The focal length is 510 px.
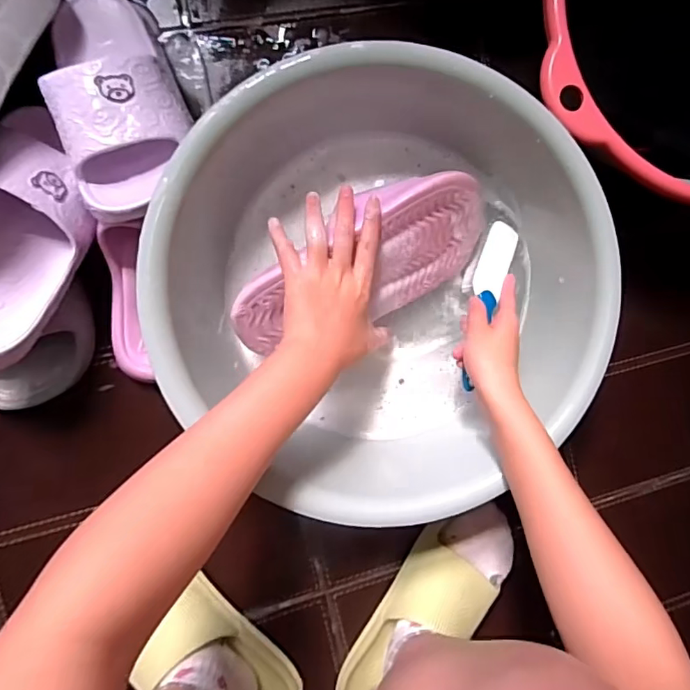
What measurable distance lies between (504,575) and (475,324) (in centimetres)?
29.1

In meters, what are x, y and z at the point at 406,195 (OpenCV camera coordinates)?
(0.059, -0.137, 0.442)

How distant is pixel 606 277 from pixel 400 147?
0.247 metres

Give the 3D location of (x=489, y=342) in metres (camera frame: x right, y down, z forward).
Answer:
(0.130, -0.004, 0.433)

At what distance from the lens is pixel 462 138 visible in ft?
1.843

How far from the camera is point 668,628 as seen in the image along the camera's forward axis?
31.9cm

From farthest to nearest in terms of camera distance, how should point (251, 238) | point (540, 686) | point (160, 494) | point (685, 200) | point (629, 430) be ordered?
point (629, 430), point (251, 238), point (685, 200), point (160, 494), point (540, 686)

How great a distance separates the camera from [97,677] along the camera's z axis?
0.251 metres

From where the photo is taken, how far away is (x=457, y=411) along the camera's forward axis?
538 mm

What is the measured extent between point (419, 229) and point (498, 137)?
188 mm

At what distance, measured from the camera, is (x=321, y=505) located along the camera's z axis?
423 mm

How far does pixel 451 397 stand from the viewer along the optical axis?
54.4cm

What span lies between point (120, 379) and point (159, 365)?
178 mm

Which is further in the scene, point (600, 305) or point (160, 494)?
point (600, 305)

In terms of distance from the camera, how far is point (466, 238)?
0.491 metres

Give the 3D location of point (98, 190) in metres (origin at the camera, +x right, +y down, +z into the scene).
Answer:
(-0.200, -0.133, 0.450)

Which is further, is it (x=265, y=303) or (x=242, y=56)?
(x=242, y=56)

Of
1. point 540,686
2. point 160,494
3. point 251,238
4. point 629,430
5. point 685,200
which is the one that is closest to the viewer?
point 540,686

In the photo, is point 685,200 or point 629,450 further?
point 629,450

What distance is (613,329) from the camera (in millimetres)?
418

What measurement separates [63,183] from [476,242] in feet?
1.245

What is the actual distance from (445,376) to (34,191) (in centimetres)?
40.5

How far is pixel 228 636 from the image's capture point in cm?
55.3
